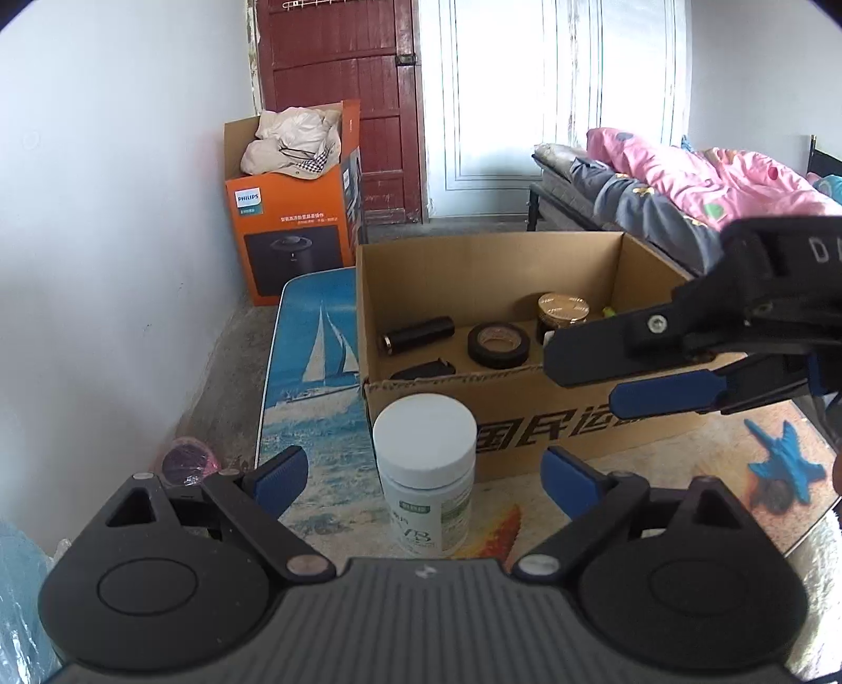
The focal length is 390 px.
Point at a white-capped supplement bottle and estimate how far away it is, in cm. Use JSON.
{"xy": [424, 474], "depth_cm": 17.7}
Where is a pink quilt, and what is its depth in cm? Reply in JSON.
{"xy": [711, 184], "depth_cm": 72.2}
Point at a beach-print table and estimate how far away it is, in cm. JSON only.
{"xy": [316, 369], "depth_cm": 40.7}
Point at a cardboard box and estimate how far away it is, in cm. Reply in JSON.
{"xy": [527, 421], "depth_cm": 24.8}
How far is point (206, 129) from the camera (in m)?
1.112
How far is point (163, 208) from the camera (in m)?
0.897
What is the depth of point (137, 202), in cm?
76.1
